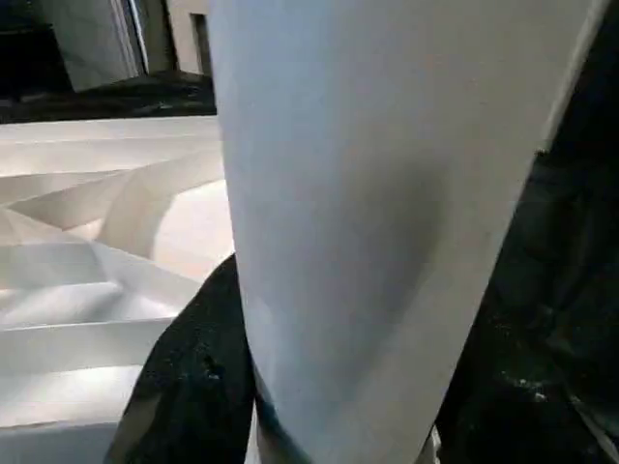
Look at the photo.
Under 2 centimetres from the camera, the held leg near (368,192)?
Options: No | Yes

No

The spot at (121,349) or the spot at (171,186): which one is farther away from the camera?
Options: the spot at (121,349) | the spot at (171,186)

the spot at (171,186)

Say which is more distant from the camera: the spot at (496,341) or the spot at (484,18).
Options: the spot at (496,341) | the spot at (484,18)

the spot at (496,341)

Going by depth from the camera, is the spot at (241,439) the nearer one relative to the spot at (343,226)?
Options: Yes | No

No

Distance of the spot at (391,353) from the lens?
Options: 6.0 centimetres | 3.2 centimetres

6.0 centimetres

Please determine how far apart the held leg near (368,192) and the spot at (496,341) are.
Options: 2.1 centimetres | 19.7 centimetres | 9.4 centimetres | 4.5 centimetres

4.5 centimetres

